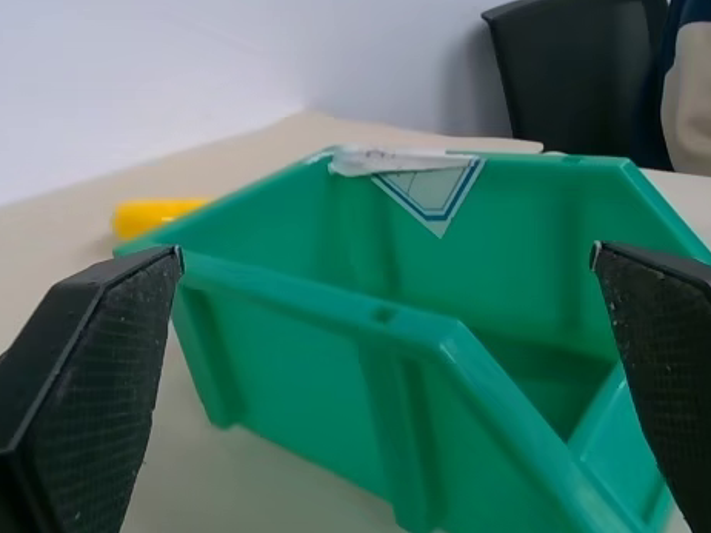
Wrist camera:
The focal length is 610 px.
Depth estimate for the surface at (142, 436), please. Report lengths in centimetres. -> 8.1 centimetres
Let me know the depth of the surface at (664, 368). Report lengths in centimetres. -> 8.0 centimetres
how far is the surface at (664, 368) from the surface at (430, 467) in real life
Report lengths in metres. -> 0.123 metres
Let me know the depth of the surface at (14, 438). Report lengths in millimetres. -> 55 millimetres
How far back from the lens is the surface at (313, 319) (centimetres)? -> 18.0 centimetres
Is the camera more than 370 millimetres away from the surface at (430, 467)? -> No
